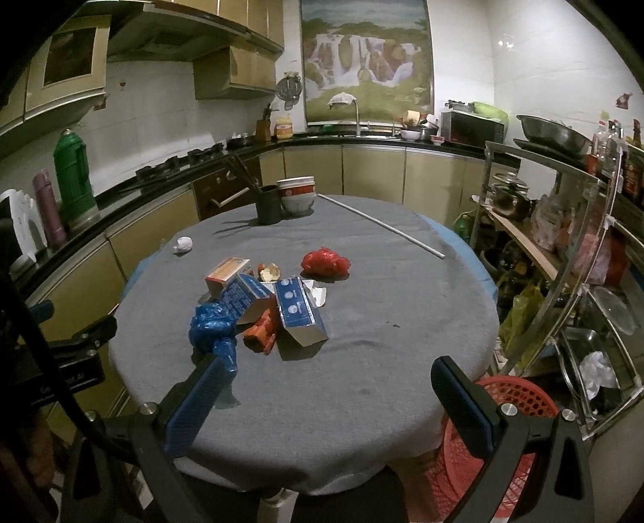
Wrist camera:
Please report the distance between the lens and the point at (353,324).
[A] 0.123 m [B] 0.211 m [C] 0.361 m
C
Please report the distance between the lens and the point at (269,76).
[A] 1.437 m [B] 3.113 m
A
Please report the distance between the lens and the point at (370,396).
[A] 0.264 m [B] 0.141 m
A
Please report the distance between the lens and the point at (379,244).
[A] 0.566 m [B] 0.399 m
A
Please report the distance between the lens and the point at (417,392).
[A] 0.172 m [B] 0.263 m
B
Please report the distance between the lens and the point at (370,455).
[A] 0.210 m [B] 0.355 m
A
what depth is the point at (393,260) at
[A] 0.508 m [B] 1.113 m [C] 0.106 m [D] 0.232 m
A
